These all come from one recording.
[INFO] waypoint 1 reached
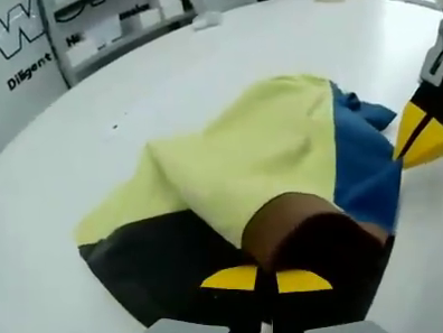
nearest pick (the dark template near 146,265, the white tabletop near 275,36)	the dark template
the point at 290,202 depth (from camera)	11 centimeters
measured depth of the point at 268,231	10 centimeters
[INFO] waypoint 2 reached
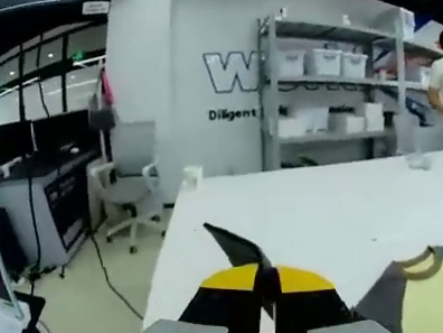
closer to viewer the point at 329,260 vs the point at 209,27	the point at 329,260
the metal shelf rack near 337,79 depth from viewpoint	188 centimeters
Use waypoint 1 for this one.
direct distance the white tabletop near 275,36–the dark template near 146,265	59 centimeters
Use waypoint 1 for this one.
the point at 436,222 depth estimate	13 centimeters
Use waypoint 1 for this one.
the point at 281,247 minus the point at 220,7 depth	-111 centimeters
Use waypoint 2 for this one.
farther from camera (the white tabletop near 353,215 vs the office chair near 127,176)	the office chair
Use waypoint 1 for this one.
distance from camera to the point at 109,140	35 centimeters
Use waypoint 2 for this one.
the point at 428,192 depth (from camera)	58 centimeters
